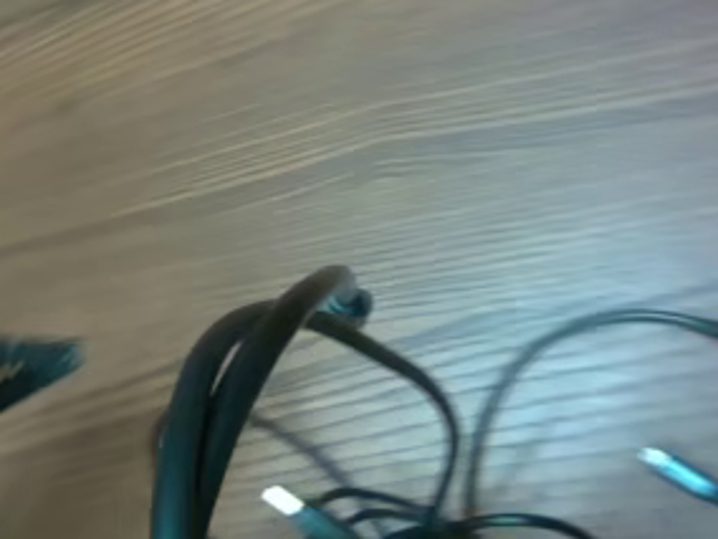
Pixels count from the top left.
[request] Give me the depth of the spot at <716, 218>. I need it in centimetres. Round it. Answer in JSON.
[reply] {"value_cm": 42}
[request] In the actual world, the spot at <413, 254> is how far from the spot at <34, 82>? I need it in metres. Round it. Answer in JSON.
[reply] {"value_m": 0.29}
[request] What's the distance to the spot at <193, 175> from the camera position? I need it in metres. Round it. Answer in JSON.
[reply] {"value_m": 0.49}
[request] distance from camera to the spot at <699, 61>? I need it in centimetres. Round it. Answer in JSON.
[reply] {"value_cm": 44}
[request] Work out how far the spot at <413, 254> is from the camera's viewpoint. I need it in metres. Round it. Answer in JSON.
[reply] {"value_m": 0.45}
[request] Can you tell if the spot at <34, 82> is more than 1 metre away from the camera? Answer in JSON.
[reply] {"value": false}
